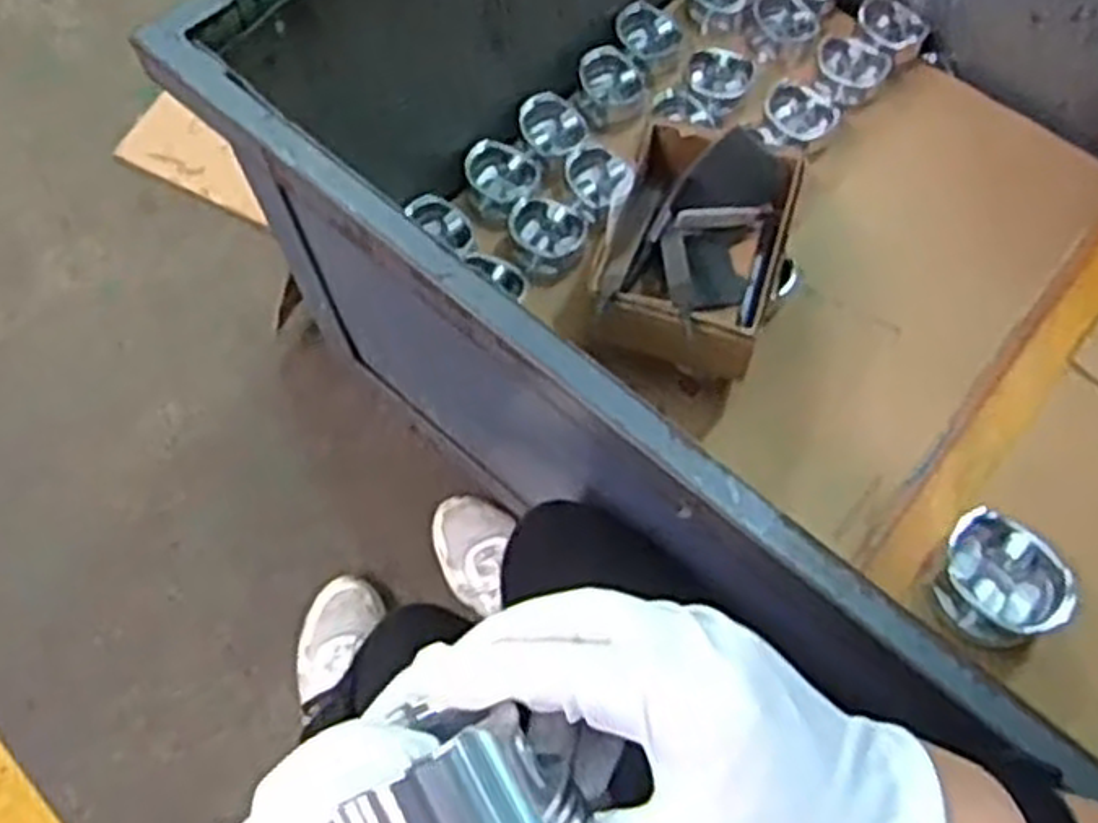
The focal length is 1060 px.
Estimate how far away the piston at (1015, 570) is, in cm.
65.9
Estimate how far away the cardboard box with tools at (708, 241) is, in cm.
97.8
